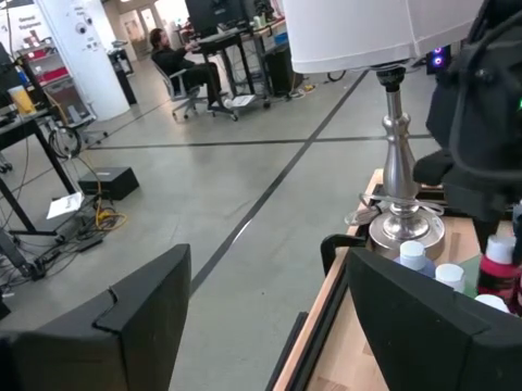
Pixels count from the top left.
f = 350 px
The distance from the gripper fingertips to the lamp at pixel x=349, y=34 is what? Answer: I estimate 369 mm.
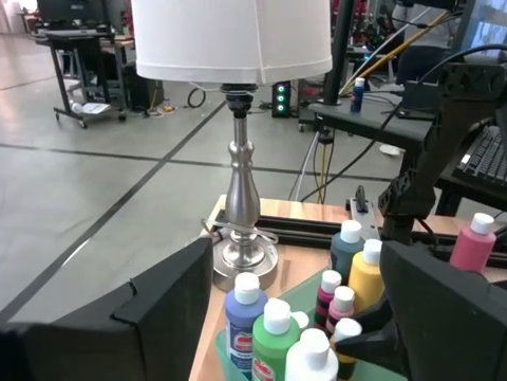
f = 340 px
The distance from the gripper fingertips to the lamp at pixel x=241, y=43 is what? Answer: I estimate 292 mm.
